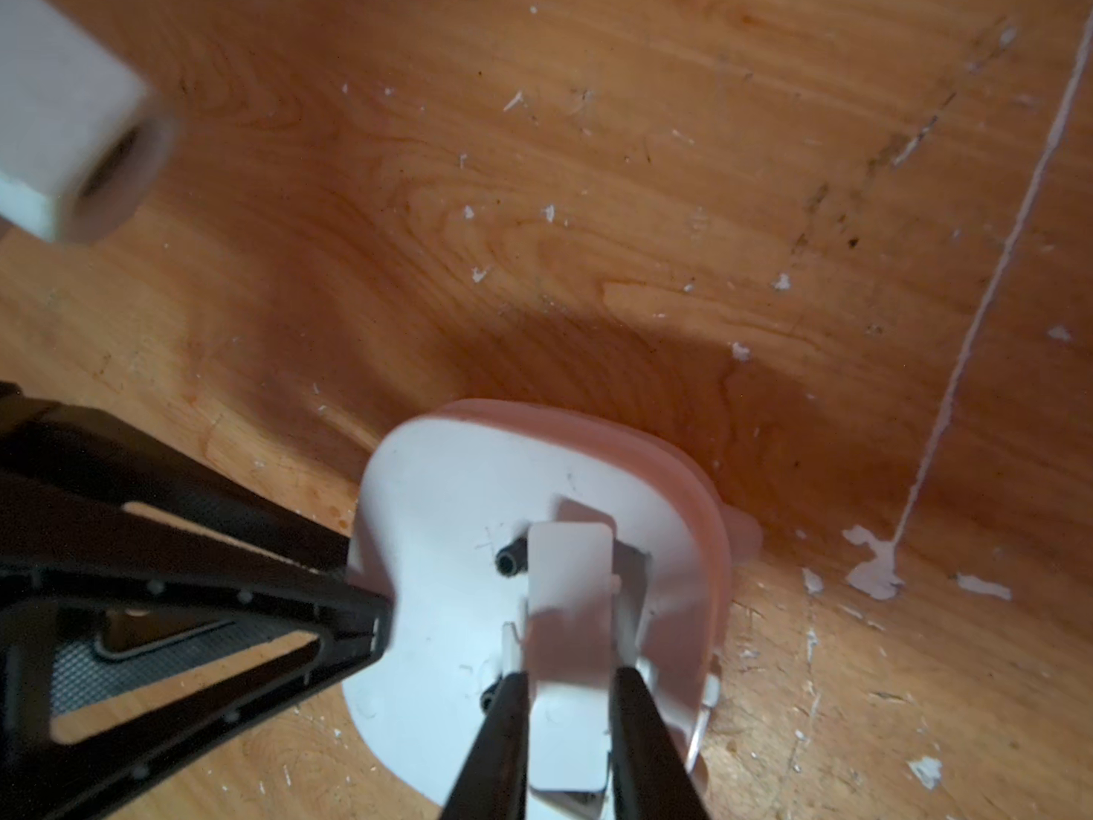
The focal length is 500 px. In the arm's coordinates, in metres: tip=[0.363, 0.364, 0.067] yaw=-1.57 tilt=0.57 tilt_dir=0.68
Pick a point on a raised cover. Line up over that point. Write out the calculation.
Raised cover: at (566, 580)
Spot straight below the gripper: (575, 699)
Gap right in the picture: about -0.003 m
Gap up in the picture: about 0.020 m
Picture right, in the arm's axes = (cos(yaw), sin(yaw)) = (cos(-1.57), sin(-1.57)) = (0.001, -1.000)
Picture up, in the arm's axes = (-sin(yaw), cos(yaw)) = (1.000, 0.001)
Move = gap right * picture right + gap up * picture up = -0.003 * (0.001, -1.000) + 0.020 * (1.000, 0.001) = (0.020, 0.003) m
New position = tip + move = (0.363, 0.364) + (0.020, 0.003) = (0.383, 0.367) m
Length of the move = sqrt(0.020^2 + 0.003^2) = 0.02022 m
Lined up to begin with (within 0.02 m)? 0.02022 >= 0.02, so no
